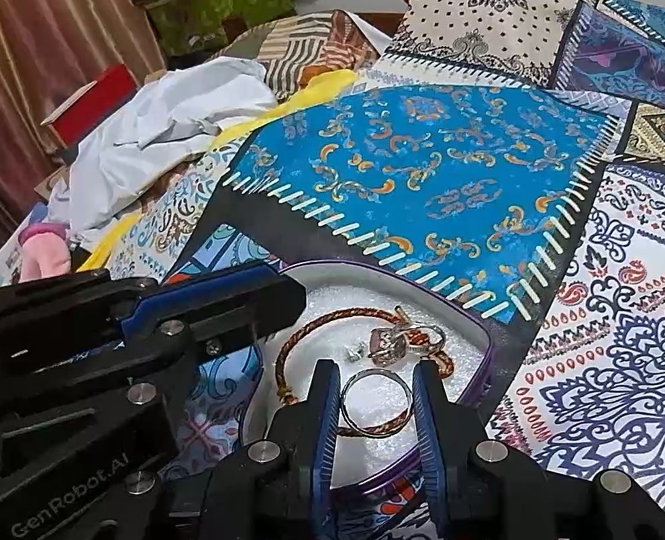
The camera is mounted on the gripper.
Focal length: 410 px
The image puts pixel (631, 40) at a depth of 36.4 centimetres.
The estimated depth of pixel (230, 446) from the camera is 16.7 centimetres.
Straight-line distance, pixel (230, 446) to pixel (631, 40): 60.9 centimetres.
Along the camera's viewing axis, pixel (300, 66) is 83.1 centimetres out.
